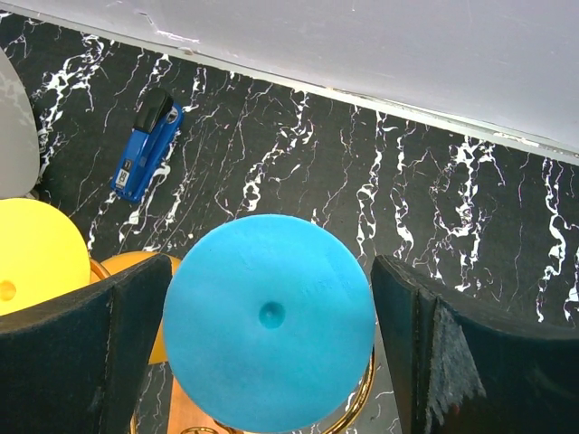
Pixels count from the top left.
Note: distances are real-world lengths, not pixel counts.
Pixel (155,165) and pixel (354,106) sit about 30 cm from each other.
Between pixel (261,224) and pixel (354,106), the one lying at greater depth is pixel (354,106).
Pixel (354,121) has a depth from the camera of 52 cm.
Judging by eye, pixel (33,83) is 51 cm from the camera.
